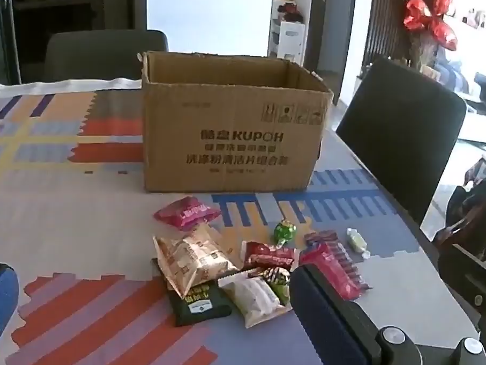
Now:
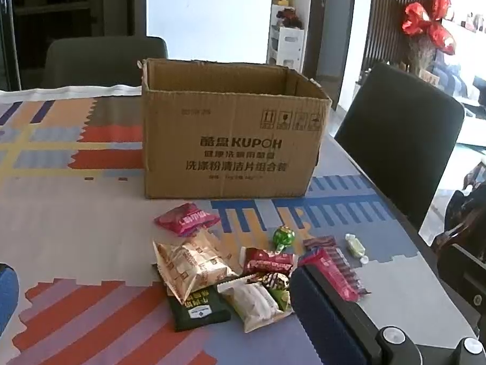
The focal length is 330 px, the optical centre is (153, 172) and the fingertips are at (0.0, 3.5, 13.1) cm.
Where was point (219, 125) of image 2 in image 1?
[220, 118]
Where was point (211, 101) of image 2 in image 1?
[212, 94]
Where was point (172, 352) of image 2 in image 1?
[172, 347]
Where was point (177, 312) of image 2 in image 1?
[177, 307]
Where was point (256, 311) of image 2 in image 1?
[257, 305]
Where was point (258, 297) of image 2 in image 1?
[259, 292]
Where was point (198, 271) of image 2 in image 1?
[199, 265]
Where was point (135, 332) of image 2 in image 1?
[135, 327]
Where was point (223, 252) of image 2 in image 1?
[223, 246]
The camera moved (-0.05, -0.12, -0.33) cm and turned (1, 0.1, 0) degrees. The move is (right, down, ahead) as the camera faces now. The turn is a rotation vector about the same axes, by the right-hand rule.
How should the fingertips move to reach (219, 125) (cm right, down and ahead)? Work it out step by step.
In image 1: (220, 118)
Lens distortion: small
With the camera's turn undone = (220, 118) rotated by (-1, -0.1, 0) degrees = (219, 124)
Parallax in y = 124 − 125 = -1 px, too small to triangulate
Depth ≈ 37.2 cm
Right of the camera ≈ 7.6 cm
Down from the camera ≈ -5.4 cm
Offset = (right, down, depth) − fingertips = (7.6, -5.4, 37.2) − (0.0, 3.5, 13.1) = (7.6, -8.9, 24.1) cm
Would the fingertips close on that exact spot? no
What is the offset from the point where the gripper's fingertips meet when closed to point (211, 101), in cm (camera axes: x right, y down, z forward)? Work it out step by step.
In image 1: (212, 94)
Lens distortion: small
With the camera's turn undone = (212, 94) rotated by (-1, -0.1, 0) degrees = (211, 100)
Parallax in y = 100 − 101 = -1 px, too small to triangulate
Depth ≈ 35.6 cm
Right of the camera ≈ 6.4 cm
Down from the camera ≈ -7.8 cm
Offset = (right, down, depth) − fingertips = (6.4, -7.8, 35.6) − (0.0, 3.5, 13.1) = (6.4, -11.3, 22.5) cm
Would the fingertips close on that exact spot? no
